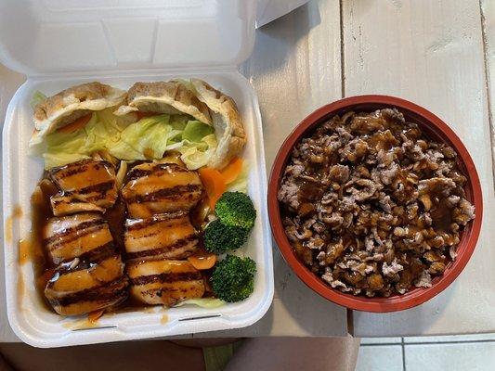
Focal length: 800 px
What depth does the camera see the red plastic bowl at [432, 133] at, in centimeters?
65.3 cm

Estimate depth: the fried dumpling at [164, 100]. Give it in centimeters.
66.5 cm

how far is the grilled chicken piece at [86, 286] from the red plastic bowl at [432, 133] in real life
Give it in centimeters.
30.8 cm

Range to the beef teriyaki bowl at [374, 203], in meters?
0.638 m

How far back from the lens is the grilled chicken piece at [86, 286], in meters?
0.650 m

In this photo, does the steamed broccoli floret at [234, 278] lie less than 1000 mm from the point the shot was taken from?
yes

